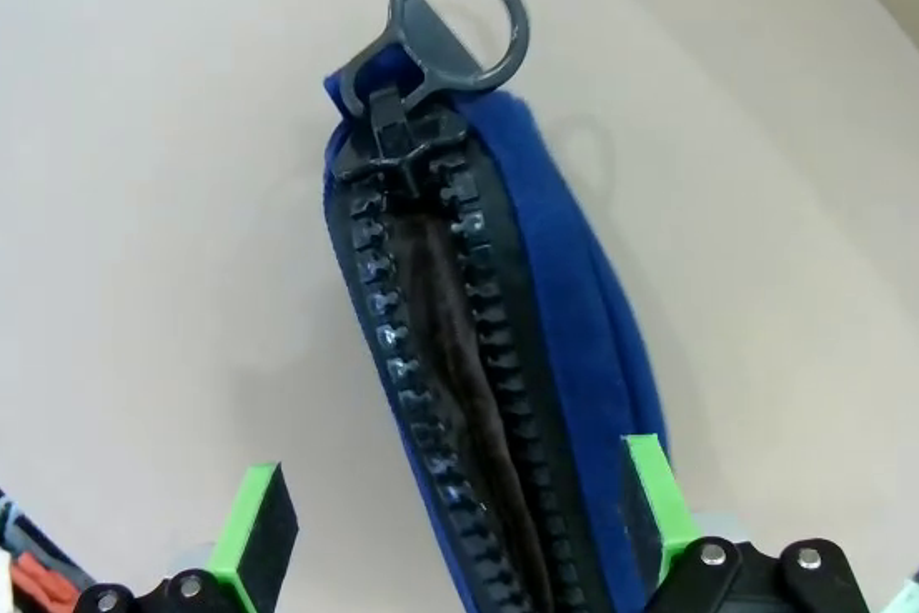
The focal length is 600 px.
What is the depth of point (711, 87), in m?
0.219
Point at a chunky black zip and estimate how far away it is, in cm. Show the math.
Pixel: (417, 187)
Edge pixels: (394, 411), (546, 361)
Size in the image = sqrt((546 - 394)^2 + (411 - 361)^2) = 160 px
Actual size: about 3.9 cm
Depth = focal length * actual size / size in the image = 600 * 3.9 / 160 = 14.6 cm
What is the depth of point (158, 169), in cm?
23.1
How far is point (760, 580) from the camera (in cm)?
9.1
